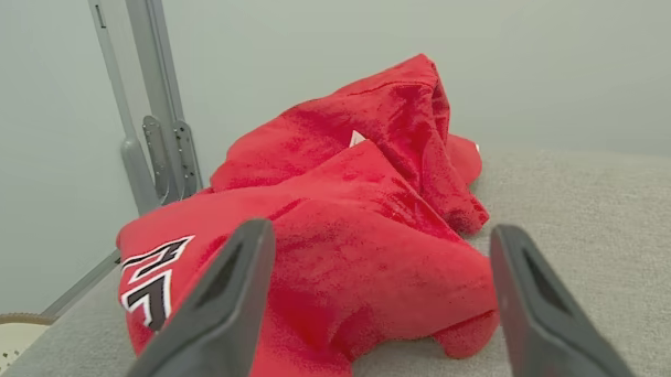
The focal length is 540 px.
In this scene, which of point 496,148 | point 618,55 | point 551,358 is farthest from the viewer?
point 618,55

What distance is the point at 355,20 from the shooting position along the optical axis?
80.3cm

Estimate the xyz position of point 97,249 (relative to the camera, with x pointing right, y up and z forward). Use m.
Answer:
(-0.376, -0.098, 0.863)

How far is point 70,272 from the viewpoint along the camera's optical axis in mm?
813

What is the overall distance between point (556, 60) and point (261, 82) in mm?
458

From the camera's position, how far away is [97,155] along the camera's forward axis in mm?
847

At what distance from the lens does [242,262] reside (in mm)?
92

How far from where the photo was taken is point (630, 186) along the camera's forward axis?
411 mm

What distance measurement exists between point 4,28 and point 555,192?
26.37 inches

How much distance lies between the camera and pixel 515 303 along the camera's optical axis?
84 mm

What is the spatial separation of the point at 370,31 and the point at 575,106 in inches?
12.36

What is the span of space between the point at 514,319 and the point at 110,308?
0.320 meters

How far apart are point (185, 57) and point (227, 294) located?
907 mm

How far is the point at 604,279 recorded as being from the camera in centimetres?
30.9

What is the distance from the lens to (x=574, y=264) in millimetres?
324

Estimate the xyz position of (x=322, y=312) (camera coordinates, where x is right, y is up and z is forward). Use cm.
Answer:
(-0.5, -5.2, 22.3)

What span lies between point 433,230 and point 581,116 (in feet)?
1.880

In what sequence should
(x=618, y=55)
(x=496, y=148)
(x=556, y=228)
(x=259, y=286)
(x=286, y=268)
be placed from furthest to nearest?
(x=618, y=55) → (x=496, y=148) → (x=556, y=228) → (x=286, y=268) → (x=259, y=286)

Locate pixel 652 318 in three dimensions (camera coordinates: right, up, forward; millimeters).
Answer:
(171, -70, 278)

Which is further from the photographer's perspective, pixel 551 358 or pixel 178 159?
pixel 178 159

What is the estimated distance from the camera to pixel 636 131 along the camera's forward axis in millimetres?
737

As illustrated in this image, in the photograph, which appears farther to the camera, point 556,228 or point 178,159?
point 178,159

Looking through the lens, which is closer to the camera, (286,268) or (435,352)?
(286,268)
